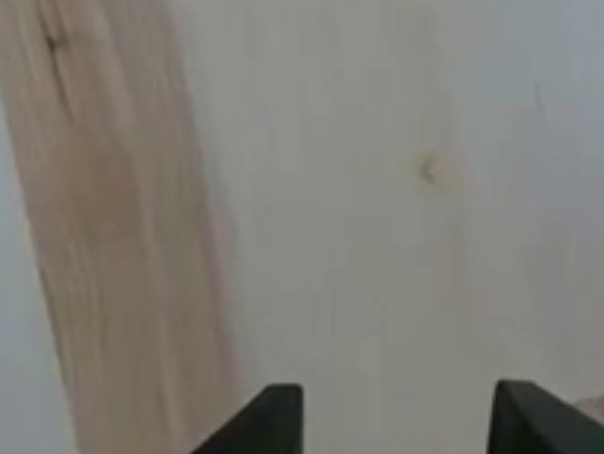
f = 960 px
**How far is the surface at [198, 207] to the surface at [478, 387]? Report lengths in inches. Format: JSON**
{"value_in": 2.6}

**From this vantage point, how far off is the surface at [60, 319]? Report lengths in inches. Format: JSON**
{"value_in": 7.8}

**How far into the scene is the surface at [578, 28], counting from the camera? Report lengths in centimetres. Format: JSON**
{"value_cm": 18.4}

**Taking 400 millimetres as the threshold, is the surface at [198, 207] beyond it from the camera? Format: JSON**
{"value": false}

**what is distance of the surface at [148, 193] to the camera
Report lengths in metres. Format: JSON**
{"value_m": 0.195}

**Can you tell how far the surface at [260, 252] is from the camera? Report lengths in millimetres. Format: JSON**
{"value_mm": 193}

